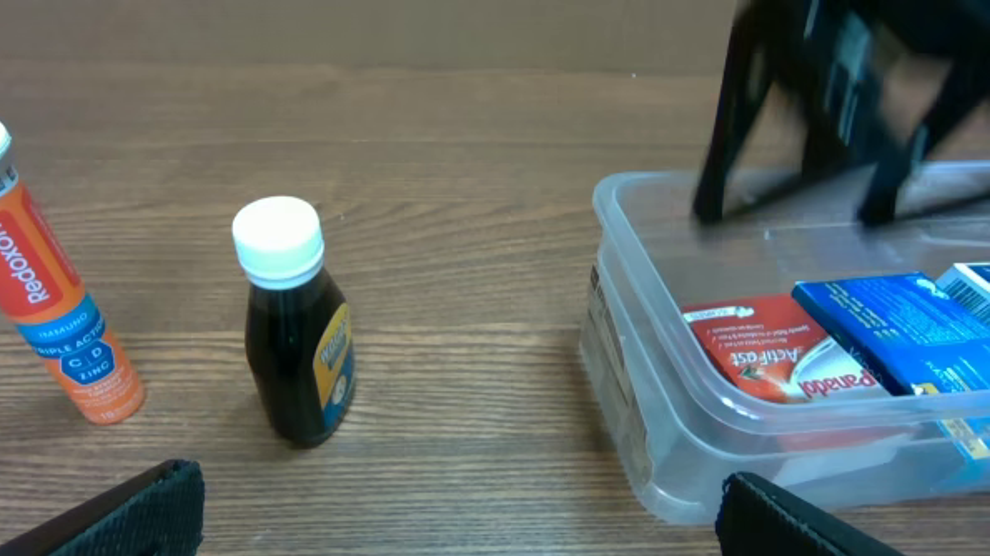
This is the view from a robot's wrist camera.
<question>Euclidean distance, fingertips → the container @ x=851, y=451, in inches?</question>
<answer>Around 6.9 in to the container @ x=851, y=451.</answer>
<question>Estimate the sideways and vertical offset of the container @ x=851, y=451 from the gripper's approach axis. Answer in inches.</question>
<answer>The gripper should go 5.6 in right and 2.5 in down.</answer>
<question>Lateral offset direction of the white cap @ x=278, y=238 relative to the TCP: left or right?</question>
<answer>It's left for the white cap @ x=278, y=238.</answer>
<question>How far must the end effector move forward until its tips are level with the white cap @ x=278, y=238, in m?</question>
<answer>Approximately 0.100 m.</answer>
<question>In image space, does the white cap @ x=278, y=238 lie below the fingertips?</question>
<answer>No.</answer>
